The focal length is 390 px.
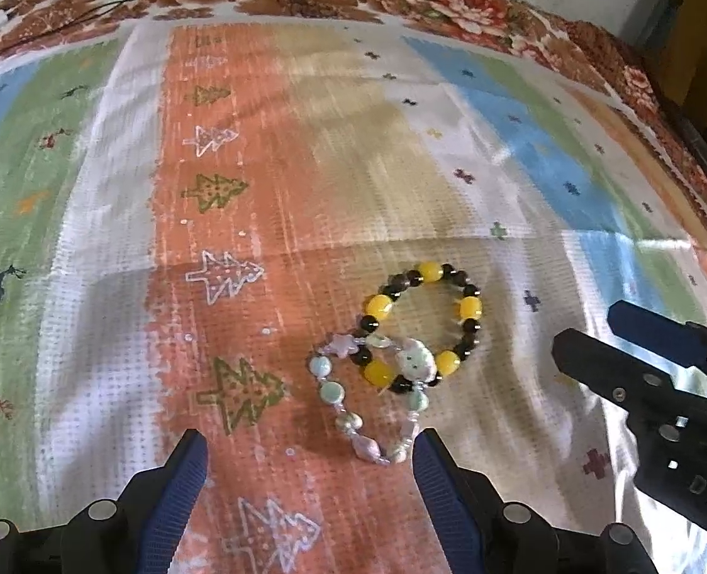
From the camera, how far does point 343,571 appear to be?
0.13 metres

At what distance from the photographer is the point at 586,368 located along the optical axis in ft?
0.40

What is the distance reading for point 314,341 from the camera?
193 millimetres

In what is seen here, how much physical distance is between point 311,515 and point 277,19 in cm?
57.3

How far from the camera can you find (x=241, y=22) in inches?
16.45

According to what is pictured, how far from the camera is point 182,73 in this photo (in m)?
0.32

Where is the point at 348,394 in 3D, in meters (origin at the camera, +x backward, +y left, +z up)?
(-0.181, 0.002, -0.051)

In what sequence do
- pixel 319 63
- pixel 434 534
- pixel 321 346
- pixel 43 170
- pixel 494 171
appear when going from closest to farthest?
pixel 434 534 → pixel 321 346 → pixel 43 170 → pixel 494 171 → pixel 319 63

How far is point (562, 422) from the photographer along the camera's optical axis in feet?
0.64

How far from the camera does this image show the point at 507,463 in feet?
0.58

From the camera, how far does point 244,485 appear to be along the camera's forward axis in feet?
0.47

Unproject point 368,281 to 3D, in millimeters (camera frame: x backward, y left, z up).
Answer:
(-219, -9, 3)

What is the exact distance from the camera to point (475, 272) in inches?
9.50

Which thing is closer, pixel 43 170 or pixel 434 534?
pixel 434 534

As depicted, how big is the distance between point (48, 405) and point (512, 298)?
10.71 inches

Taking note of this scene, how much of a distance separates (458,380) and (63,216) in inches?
10.41

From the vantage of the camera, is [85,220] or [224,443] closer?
[224,443]

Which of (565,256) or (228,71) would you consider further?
(228,71)

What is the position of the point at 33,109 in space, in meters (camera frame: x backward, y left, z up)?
(-0.259, 0.308, 0.198)

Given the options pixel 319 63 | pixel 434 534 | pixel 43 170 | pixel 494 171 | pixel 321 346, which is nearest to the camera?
pixel 434 534

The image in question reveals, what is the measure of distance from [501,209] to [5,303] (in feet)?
1.14

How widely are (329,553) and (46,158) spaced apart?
0.34m
